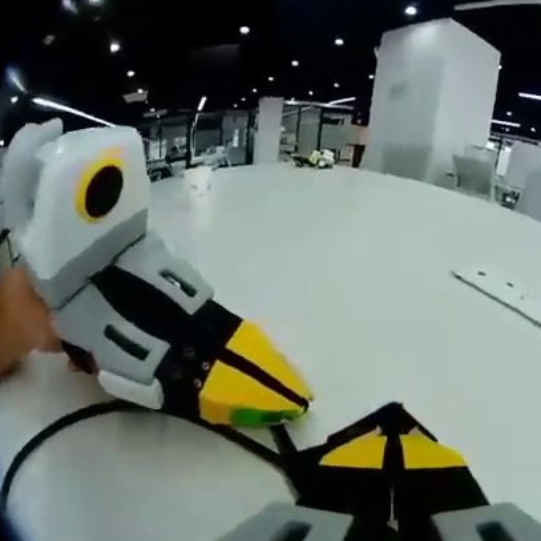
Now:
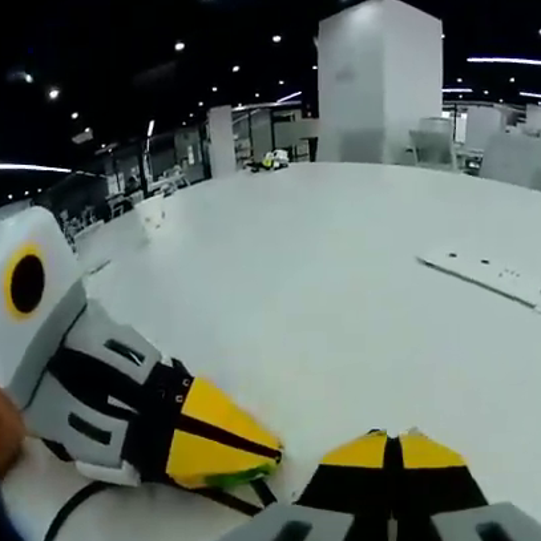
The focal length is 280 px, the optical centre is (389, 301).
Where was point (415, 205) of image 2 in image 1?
[451, 225]
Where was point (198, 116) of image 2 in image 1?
[250, 102]
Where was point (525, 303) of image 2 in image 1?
[540, 326]
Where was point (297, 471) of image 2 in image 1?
[317, 426]
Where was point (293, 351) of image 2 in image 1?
[327, 326]
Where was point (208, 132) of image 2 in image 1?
[256, 119]
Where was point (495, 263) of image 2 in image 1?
[518, 287]
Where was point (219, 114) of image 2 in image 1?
[271, 105]
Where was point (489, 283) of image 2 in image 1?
[511, 303]
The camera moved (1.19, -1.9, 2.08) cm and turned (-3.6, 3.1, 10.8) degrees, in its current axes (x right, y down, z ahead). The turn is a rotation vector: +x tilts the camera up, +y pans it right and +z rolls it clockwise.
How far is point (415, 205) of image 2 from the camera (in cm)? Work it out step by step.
In image 1: (451, 225)
Lens distortion: small
Corrected for the turn = (451, 225) rotated by (3.6, -3.1, -10.8) degrees = (419, 198)
Disparity in y = 198 − 205 = -7 px, too small to triangulate
Estimated depth ≈ 47.9 cm
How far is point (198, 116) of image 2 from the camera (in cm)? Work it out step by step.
In image 1: (250, 102)
Lens distortion: too large to triangulate
Estimated depth ≈ 437.8 cm
